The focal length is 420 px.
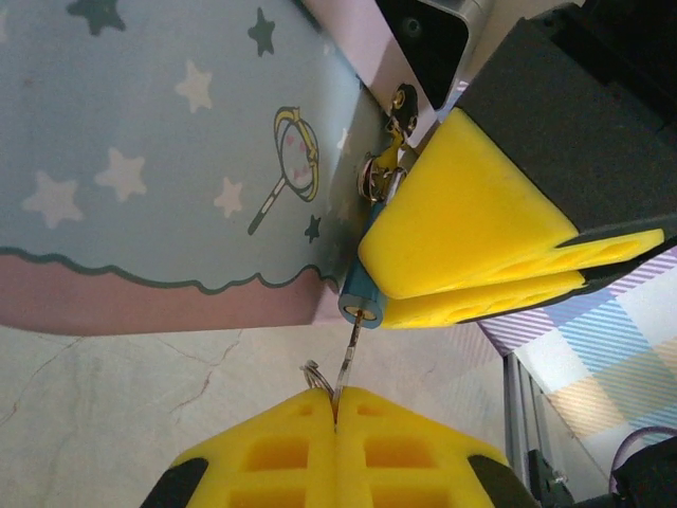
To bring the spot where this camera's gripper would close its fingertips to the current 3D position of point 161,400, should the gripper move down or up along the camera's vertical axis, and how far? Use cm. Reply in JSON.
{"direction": "down", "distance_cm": 2.3}

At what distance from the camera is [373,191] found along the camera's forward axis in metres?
0.112

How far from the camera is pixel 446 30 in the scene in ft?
0.459

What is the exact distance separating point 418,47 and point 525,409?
0.518 meters

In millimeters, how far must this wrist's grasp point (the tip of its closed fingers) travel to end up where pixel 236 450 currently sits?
32

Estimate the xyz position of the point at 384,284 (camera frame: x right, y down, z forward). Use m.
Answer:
(0.011, 0.006, 0.092)

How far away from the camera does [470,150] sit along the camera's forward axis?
0.277 feet

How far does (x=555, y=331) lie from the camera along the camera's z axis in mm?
624

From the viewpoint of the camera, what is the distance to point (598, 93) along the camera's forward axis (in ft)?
0.279

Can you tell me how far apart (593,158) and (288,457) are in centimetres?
8.1

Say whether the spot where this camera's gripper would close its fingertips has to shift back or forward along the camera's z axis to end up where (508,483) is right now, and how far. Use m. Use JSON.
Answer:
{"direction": "back", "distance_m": 0.036}

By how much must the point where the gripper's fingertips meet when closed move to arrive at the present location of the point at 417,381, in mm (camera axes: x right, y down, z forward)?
(70, 70, 254)

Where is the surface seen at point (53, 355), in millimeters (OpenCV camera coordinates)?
(-98, 35, 145)

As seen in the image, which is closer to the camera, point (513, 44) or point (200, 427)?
point (513, 44)

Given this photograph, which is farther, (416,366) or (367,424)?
(416,366)

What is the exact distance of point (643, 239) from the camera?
8.5cm

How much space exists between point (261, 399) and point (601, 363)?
0.602 metres

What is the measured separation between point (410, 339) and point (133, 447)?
0.278 m

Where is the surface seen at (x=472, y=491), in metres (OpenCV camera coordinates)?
(0.019, 0.031, 0.055)

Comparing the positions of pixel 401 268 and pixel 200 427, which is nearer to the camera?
pixel 401 268

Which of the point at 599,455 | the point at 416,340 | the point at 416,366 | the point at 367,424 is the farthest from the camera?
the point at 599,455

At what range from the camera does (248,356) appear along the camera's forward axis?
21.7 cm

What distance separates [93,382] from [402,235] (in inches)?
5.08

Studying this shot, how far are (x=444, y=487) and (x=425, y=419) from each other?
18 mm

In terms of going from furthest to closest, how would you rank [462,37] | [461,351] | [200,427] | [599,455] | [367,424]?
[599,455] → [461,351] → [200,427] → [462,37] → [367,424]

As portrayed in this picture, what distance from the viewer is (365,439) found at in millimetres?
69

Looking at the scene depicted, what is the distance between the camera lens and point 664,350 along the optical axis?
0.579 meters
